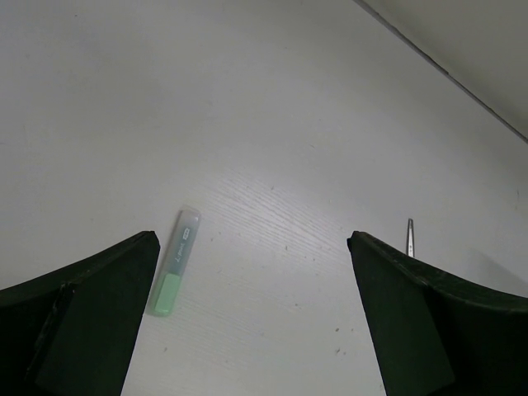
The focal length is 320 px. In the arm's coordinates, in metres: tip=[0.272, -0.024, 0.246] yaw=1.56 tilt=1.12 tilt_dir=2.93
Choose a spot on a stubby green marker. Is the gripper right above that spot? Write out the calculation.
Stubby green marker: at (174, 264)
Spot straight below the gripper: (183, 254)
Gap right in the image ≈ -0.009 m
Gap up in the image ≈ -0.011 m
Image right, in the arm's axes = (cos(yaw), sin(yaw)) = (cos(1.56), sin(1.56)) = (0.011, 1.000)
Image up, in the arm's axes = (-sin(yaw), cos(yaw)) = (-1.000, 0.011)
Move = gap right * image right + gap up * image up = -0.009 * (0.011, 1.000) + (-0.011) * (-1.000, 0.011) = (0.011, -0.009) m
Goal = tip + move = (0.272, -0.024) + (0.011, -0.009) = (0.283, -0.033) m
Distance to move = sqrt(0.011^2 + (-0.009)^2) = 0.014 m
Lined up (within 0.02 m)? 0.014 < 0.02, so yes
